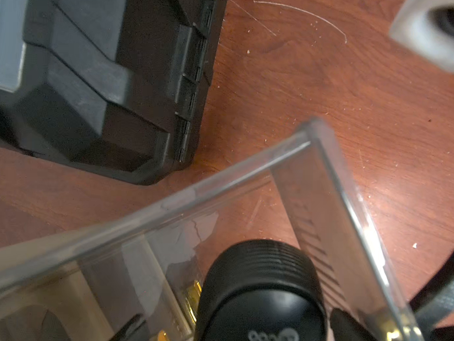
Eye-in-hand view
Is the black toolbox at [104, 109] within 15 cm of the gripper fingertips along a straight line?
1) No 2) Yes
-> 2
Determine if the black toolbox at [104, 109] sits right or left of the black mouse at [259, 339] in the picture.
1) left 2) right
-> 1
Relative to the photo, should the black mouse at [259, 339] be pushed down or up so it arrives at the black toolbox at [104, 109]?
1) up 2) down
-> 1
